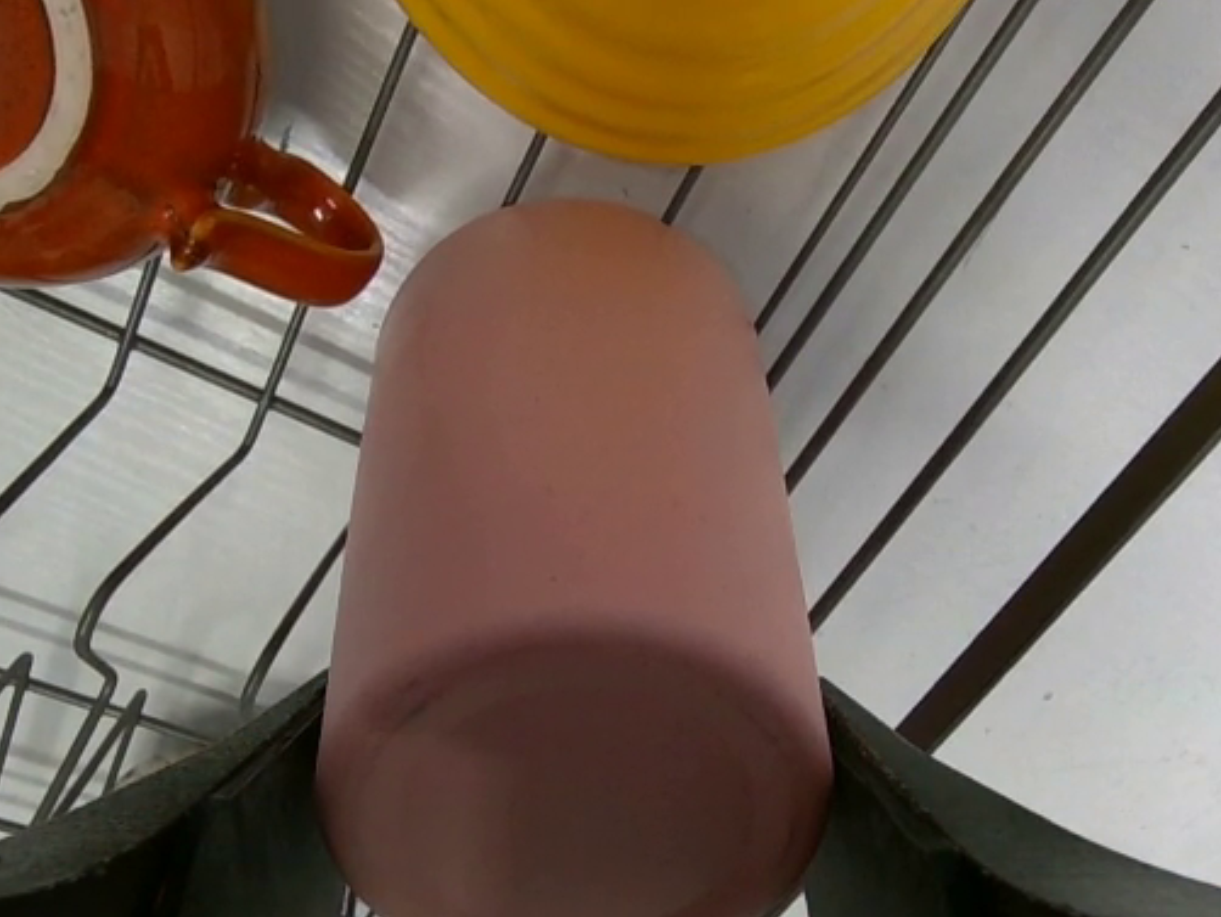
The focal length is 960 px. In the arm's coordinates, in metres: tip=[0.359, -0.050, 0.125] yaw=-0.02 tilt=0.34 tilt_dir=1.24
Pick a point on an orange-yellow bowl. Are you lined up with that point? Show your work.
Orange-yellow bowl: pixel (672, 57)
Where the gripper would land: (581, 690)
Gap right in the picture: about 0.020 m
Gap up in the picture: about 0.084 m
Picture right, in the arm's axes = (cos(yaw), sin(yaw)) = (cos(-0.02), sin(-0.02)) = (1.000, -0.020)
Picture up, in the arm's axes = (-sin(yaw), cos(yaw)) = (0.020, 1.000)
Move = gap right * picture right + gap up * picture up = 0.020 * (1.000, -0.020) + 0.084 * (0.020, 1.000) = (0.022, 0.084) m
Target = tip + move = (0.359, -0.050) + (0.022, 0.084) = (0.381, 0.034) m
Length of the move = sqrt(0.022^2 + 0.084^2) = 0.087 m
Lined up (within 0.02 m)? 0.087 >= 0.02, so no
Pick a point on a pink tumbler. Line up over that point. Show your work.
Pink tumbler: pixel (563, 572)
Where the gripper would land: (581, 690)
Gap right in the picture: about -0.003 m
Gap up in the picture: about 0.042 m
Picture right, in the arm's axes = (cos(yaw), sin(yaw)) = (cos(-0.02), sin(-0.02)) = (1.000, -0.020)
Picture up, in the arm's axes = (-sin(yaw), cos(yaw)) = (0.020, 1.000)
Move = gap right * picture right + gap up * picture up = -0.003 * (1.000, -0.020) + 0.042 * (0.020, 1.000) = (-0.002, 0.042) m
Target = tip + move = (0.359, -0.050) + (-0.002, 0.042) = (0.357, -0.008) m
Length of the move = sqrt((-0.002)^2 + 0.042^2) = 0.042 m
Lined up to begin with (within 0.02 m)? 0.042 >= 0.02, so no
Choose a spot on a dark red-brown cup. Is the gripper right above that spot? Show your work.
Dark red-brown cup: pixel (18, 108)
Where the gripper would land: (581, 690)
Gap right in the picture: about -0.073 m
Gap up in the picture: about 0.081 m
Picture right, in the arm's axes = (cos(yaw), sin(yaw)) = (cos(-0.02), sin(-0.02)) = (1.000, -0.020)
Picture up, in the arm's axes = (-sin(yaw), cos(yaw)) = (0.020, 1.000)
Move = gap right * picture right + gap up * picture up = -0.073 * (1.000, -0.020) + 0.081 * (0.020, 1.000) = (-0.071, 0.082) m
Target = tip + move = (0.359, -0.050) + (-0.071, 0.082) = (0.288, 0.032) m
Length of the move = sqrt((-0.071)^2 + 0.082^2) = 0.108 m
Lined up (within 0.02 m)? 0.108 >= 0.02, so no
